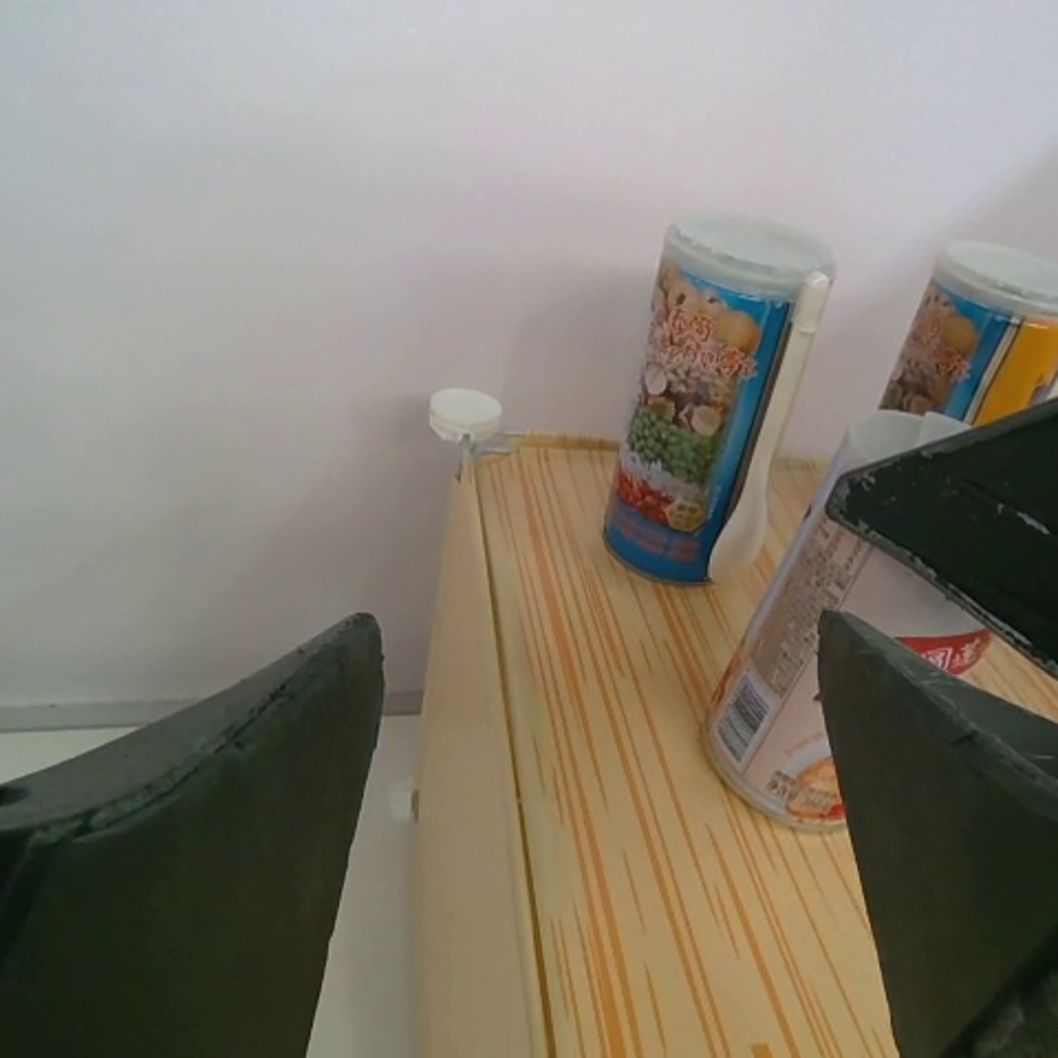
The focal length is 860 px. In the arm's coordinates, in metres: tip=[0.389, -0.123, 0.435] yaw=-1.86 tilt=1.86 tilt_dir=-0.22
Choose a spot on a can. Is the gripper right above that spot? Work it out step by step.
Can: at (728, 281)
Where the gripper would land: (498, 987)
Error right in the image ≈ 0.042 m
Error up in the image ≈ 0.185 m
Image right, in the arm's axes = (cos(yaw), sin(yaw)) = (cos(-1.86), sin(-1.86)) = (-0.285, -0.958)
Image up, in the arm's axes = (-sin(yaw), cos(yaw)) = (0.958, -0.285)
Move = error right × image right + error up × image up = 0.042 × (-0.285, -0.958) + 0.185 × (0.958, -0.285) = (0.165, -0.093) m
Goal = tip + move = (0.389, -0.123) + (0.165, -0.093) = (0.554, -0.216) m
Distance to move = √(0.165² + (-0.093)²) = 0.189 m
Lined up (within 0.02 m)? 0.189 ≥ 0.02, so no
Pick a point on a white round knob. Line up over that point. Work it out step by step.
White round knob: at (459, 413)
Where the gripper would land: (498, 987)
Error right in the image ≈ -0.050 m
Error up in the image ≈ 0.265 m
Image right, in the arm's axes = (cos(yaw), sin(yaw)) = (cos(-1.86), sin(-1.86)) = (-0.285, -0.958)
Image up, in the arm's axes = (-sin(yaw), cos(yaw)) = (0.958, -0.285)
Move = error right × image right + error up × image up = -0.050 × (-0.285, -0.958) + 0.265 × (0.958, -0.285) = (0.268, -0.028) m
Goal = tip + move = (0.389, -0.123) + (0.268, -0.028) = (0.657, -0.151) m
Distance to move = √(0.268² + (-0.028)²) = 0.269 m
Lined up already (within 0.02 m)? 0.269 ≥ 0.02, so no
